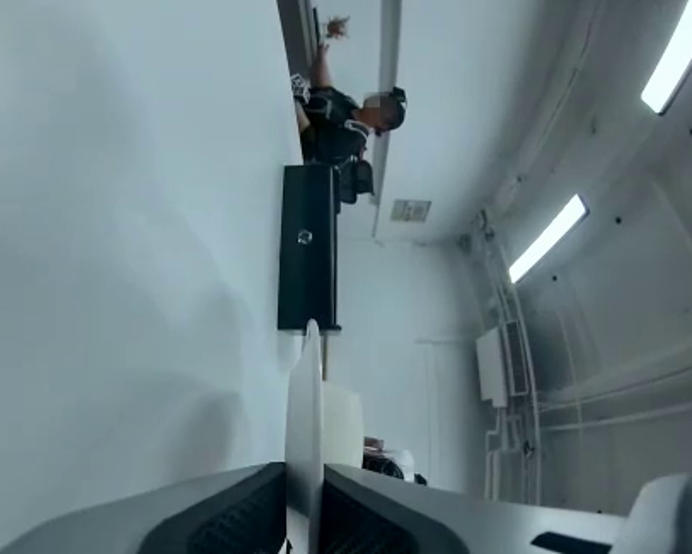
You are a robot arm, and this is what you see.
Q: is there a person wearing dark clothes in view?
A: Yes, someone in dark clothes is near the top of the image.
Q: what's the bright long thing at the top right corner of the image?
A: a ceiling light
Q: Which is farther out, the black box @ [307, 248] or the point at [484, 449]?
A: The point at [484, 449]
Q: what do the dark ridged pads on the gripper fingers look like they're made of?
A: They look like black rubber or a similar soft plastic.
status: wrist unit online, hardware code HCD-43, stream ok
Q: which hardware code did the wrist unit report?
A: HCD-43
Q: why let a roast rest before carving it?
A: Resting helps the meat hold on to its juices when it's cut.
